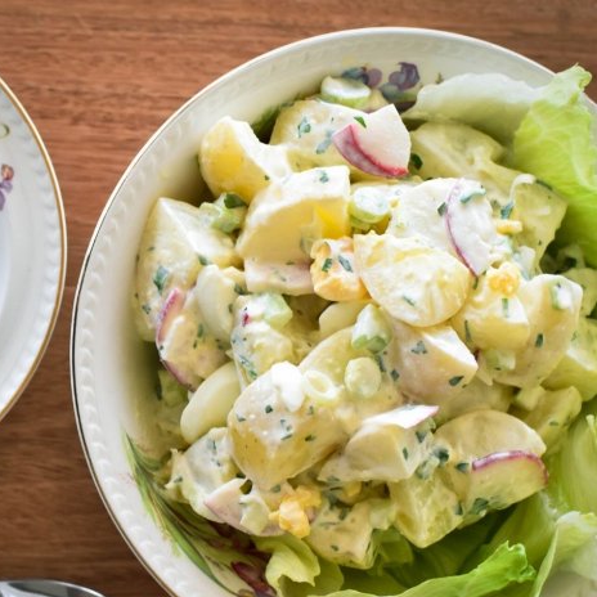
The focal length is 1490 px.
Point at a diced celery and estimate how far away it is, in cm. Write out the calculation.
Pixel: (345, 91)
Edges: (322, 86), (369, 97)
Size in the image = √((369 - 322)² + (97 - 86)²) = 48 px
Actual size ≈ 1.6 cm
Distance from the camera = focal length × actual size / size in the image = 1490 × 1.6 / 48 = 49.7 cm
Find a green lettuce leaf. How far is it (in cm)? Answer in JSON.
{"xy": [432, 589], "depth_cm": 47.3}
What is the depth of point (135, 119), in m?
0.540
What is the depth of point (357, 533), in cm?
47.7
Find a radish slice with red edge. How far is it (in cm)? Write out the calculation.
Pixel: (164, 332)
Edges: (170, 290), (178, 382)
Size in the image = √((178 - 170)² + (382 - 290)²) = 92 px
Actual size ≈ 3.0 cm
Distance from the camera = focal length × actual size / size in the image = 1490 × 3.0 / 92 = 48.6 cm
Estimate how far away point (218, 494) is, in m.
0.476
